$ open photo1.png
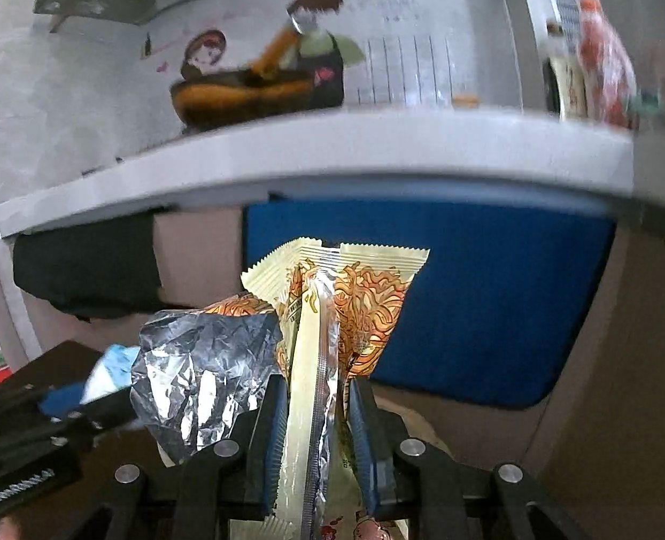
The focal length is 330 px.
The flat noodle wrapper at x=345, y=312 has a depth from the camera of 0.129 metres.
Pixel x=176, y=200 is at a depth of 0.375 metres.
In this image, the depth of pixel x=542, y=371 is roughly 0.280 metres.
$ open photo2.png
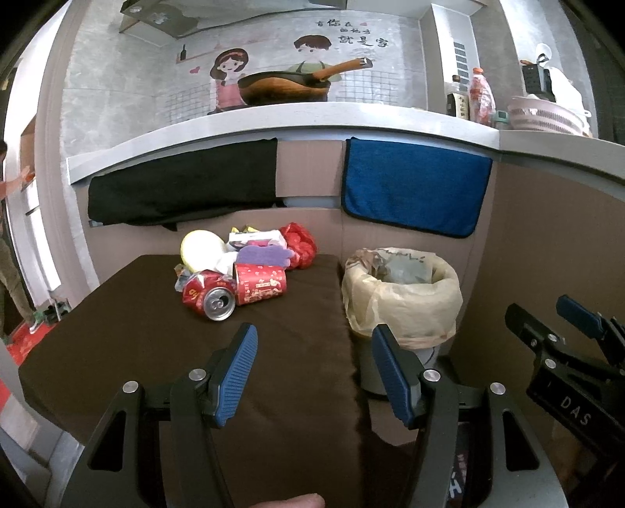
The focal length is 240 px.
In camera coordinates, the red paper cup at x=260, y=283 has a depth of 0.371 metres.
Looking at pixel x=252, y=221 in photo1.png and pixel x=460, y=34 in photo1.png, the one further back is pixel x=460, y=34 in photo1.png.
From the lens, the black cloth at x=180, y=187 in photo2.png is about 0.495 metres away.
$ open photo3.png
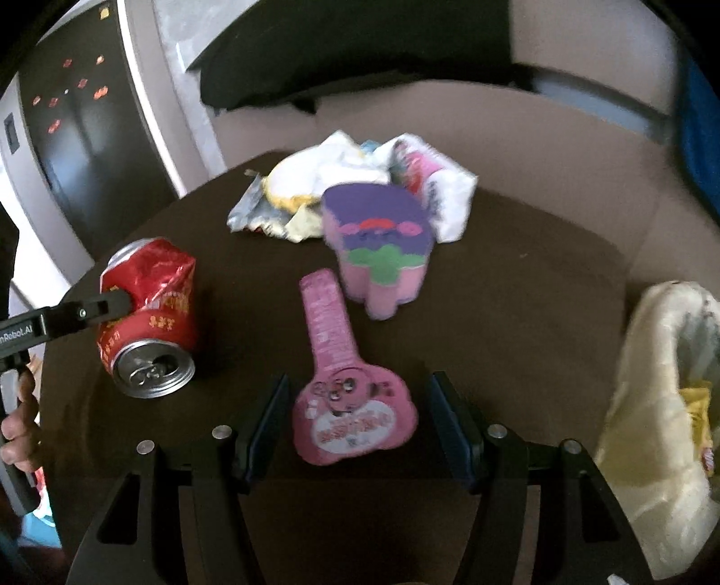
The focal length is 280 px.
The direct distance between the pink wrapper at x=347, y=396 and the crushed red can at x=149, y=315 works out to 0.104 metres.
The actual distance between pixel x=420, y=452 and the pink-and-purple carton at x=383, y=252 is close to 0.100 metres.
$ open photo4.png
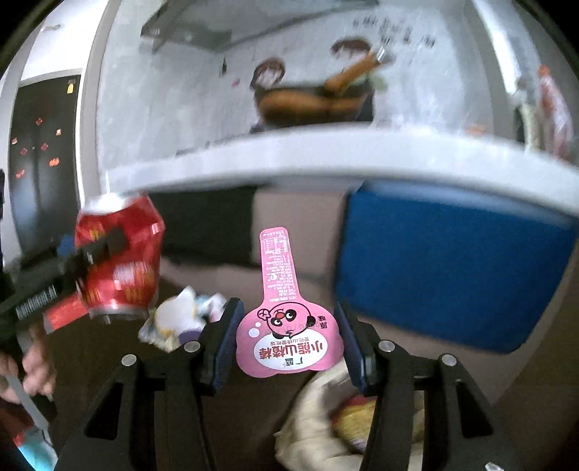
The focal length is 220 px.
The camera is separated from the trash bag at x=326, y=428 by 0.207 metres.
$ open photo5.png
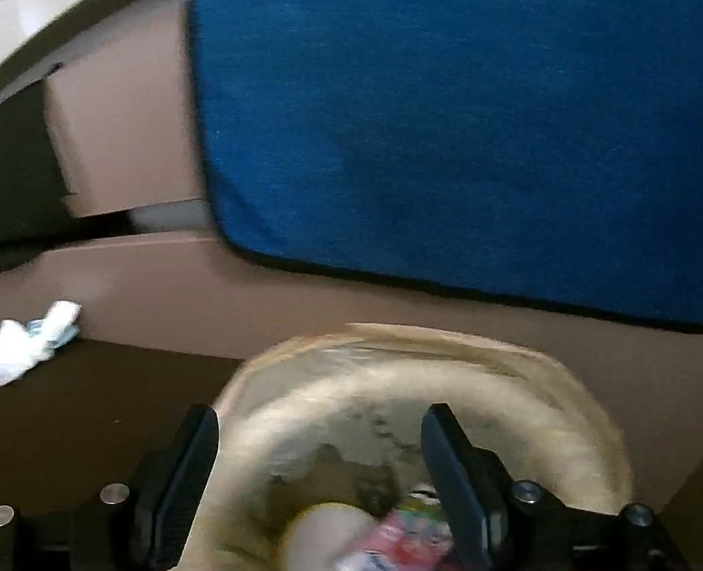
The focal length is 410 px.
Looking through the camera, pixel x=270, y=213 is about 0.234 metres away.
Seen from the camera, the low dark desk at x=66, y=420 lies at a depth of 0.278 metres.
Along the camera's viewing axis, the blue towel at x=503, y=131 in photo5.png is 0.179 metres out.
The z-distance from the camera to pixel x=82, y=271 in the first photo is 0.453 metres.
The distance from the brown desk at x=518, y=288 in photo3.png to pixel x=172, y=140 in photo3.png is 0.903 metres.
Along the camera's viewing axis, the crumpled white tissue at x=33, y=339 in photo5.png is 0.338 metres out.
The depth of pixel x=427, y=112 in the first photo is 0.234 metres.
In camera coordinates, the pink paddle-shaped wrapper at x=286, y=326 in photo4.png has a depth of 0.103 metres.
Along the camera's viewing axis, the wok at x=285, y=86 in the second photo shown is 0.540 metres out.
